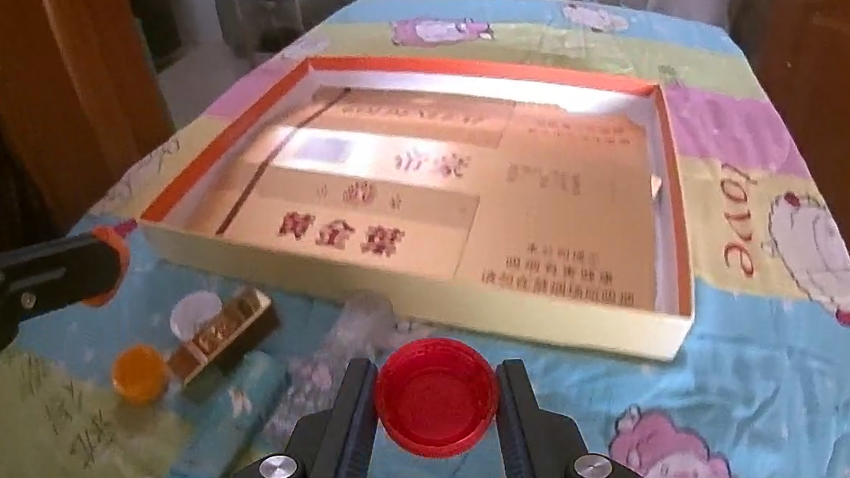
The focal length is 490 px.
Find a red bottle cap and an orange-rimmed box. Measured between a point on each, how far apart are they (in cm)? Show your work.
Red bottle cap: pixel (433, 392), depth ≈ 12.1 cm
Orange-rimmed box: pixel (496, 198), depth ≈ 28.4 cm
Difference in the image plane ≈ 7.3 cm
Depth difference = 28.4 − 12.1 = 16.3 cm
Distance = √(difference in the image plane² + depth difference²) = √(7.3² + 16.3²) = 17.9 cm
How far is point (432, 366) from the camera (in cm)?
12.1
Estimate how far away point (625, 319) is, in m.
0.189
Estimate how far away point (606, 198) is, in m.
0.281
